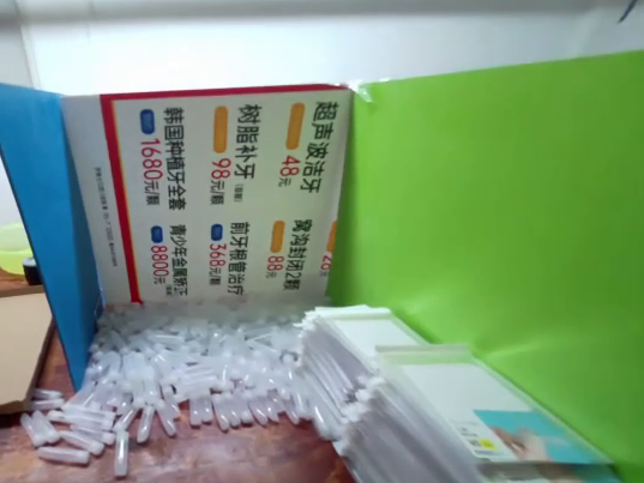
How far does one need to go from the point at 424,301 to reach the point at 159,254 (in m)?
0.48

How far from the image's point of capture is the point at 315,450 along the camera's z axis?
553 mm

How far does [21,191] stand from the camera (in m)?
0.34

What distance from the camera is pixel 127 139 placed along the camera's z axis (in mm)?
602

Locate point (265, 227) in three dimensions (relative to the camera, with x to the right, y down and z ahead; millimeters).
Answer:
(-114, -40, 808)

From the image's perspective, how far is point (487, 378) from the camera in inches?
19.03

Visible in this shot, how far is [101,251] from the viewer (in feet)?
2.30

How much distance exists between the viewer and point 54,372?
0.56m

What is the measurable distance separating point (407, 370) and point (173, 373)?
0.37 meters

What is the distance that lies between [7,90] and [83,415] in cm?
59.7

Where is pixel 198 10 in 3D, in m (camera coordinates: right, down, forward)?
(-0.434, -1.113, 1.386)

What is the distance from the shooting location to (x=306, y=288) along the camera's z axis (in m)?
0.94

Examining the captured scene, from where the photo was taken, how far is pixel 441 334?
593 mm

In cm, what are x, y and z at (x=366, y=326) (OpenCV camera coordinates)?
(5.7, 16.4, 60.5)

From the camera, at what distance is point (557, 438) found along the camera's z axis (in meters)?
0.41

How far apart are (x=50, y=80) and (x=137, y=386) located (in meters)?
1.65
